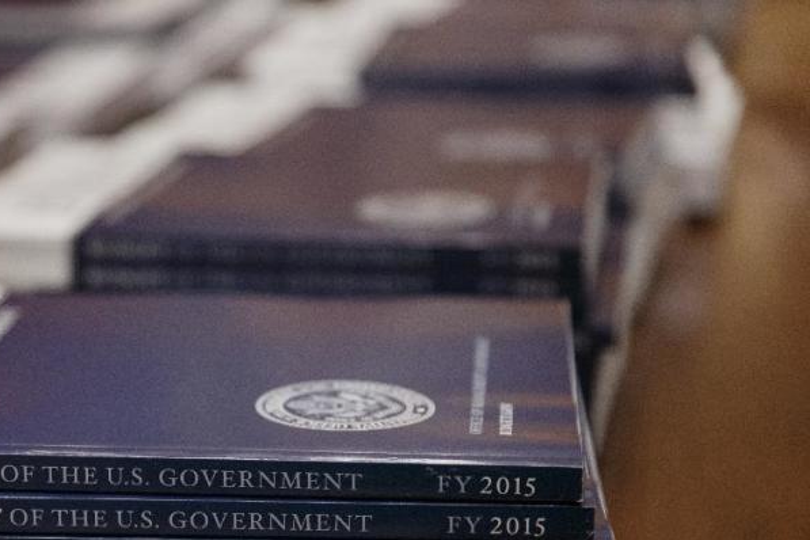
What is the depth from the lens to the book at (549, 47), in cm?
168.7
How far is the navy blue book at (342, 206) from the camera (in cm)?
112.8
